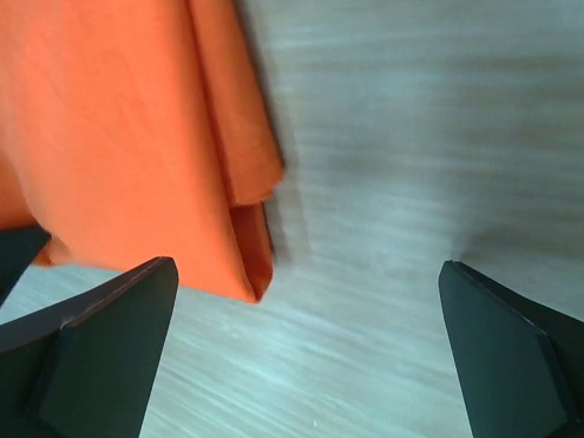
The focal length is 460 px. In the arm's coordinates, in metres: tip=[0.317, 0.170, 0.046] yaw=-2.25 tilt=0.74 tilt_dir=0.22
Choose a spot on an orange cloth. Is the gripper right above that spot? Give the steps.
Orange cloth: pixel (100, 115)
Going straight down, the gripper lands at: (356, 233)
Offset right in the image: about -0.121 m
Offset up in the image: about 0.032 m
Image right, in the arm's axes = (cos(yaw), sin(yaw)) = (cos(-2.25), sin(-2.25)) = (-0.628, -0.778)
Image up, in the arm's axes = (-sin(yaw), cos(yaw)) = (0.778, -0.628)
Move = offset right * image right + offset up * image up = -0.121 * (-0.628, -0.778) + 0.032 * (0.778, -0.628) = (0.101, 0.074) m
New position = tip + move = (0.317, 0.170) + (0.101, 0.074) = (0.418, 0.244) m
Length of the move = sqrt(0.101^2 + 0.074^2) = 0.125 m
Lined up (within 0.02 m)? 0.125 >= 0.02, so no
